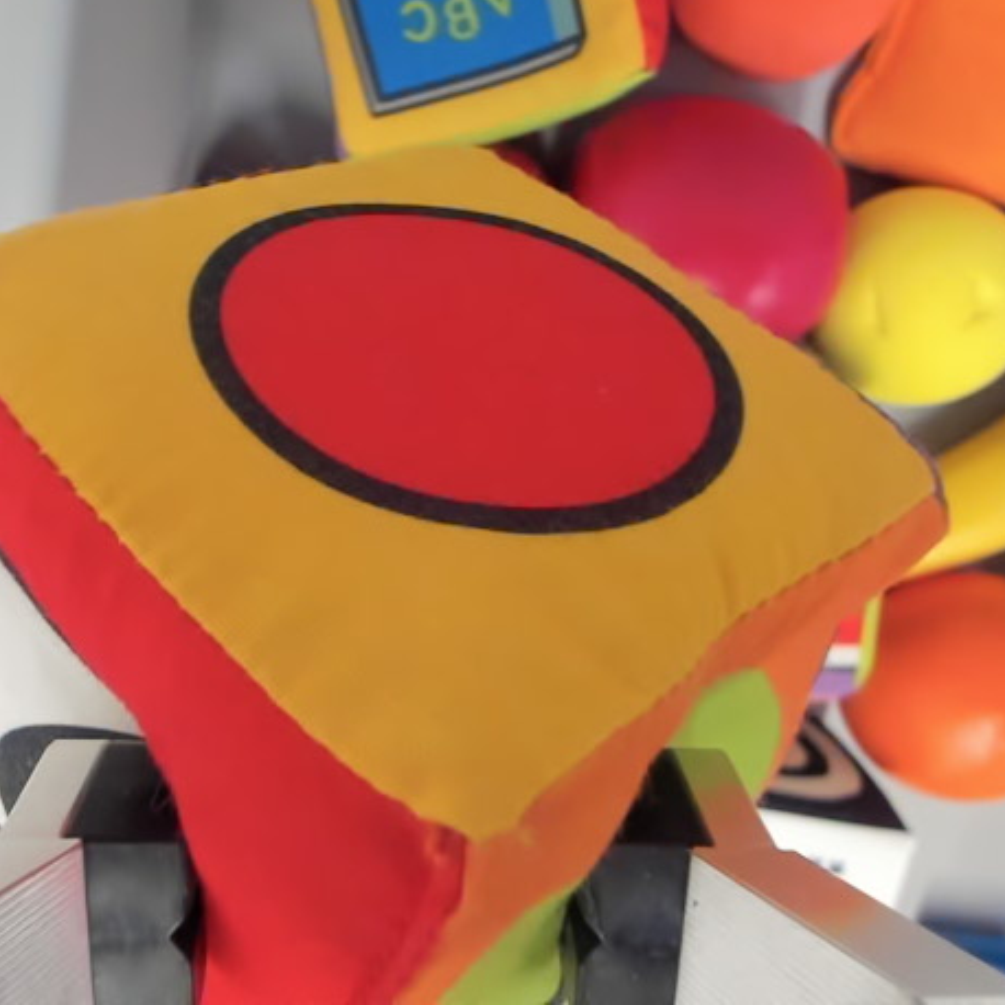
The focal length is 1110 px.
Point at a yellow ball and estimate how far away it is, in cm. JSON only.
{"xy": [933, 312], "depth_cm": 30.0}
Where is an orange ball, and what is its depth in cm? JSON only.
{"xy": [970, 703], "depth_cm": 32.7}
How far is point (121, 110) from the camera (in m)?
0.262
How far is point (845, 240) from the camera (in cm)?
29.3
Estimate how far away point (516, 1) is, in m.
0.261
